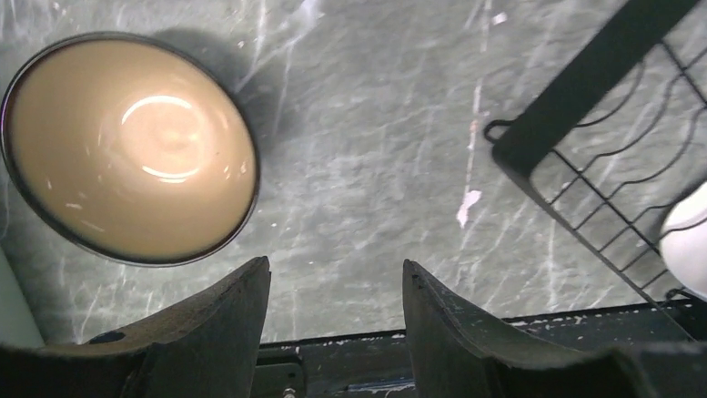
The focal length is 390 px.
When the white bowl @ (699, 248) is dragged toward the photo's centre, which side of it trails, right or left?

right

Where would you grab the brown bowl @ (131, 152), its left or right side, to pull it out toward the nearest side edge of the image?

left

